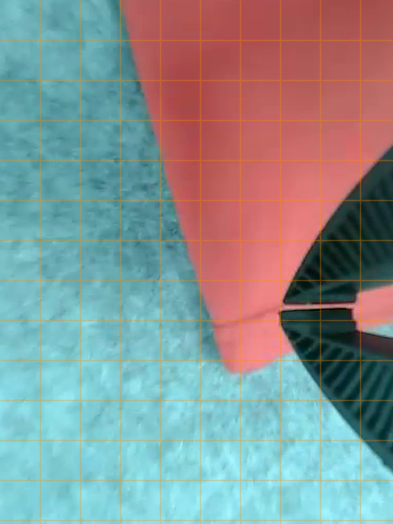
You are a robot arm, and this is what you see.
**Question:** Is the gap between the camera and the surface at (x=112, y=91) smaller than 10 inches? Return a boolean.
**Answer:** True

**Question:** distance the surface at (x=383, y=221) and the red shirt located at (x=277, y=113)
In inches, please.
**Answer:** 3.3

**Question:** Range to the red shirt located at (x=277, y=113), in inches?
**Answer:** 6.4

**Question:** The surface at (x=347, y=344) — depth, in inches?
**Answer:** 4.1

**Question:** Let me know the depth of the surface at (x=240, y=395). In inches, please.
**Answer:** 7.5

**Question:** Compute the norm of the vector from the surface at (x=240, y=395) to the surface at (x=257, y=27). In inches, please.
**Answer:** 5.4

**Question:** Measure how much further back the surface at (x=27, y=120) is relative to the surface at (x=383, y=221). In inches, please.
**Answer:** 3.3

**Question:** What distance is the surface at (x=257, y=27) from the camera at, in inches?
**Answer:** 6.3

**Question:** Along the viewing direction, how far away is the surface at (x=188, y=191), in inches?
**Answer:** 6.5

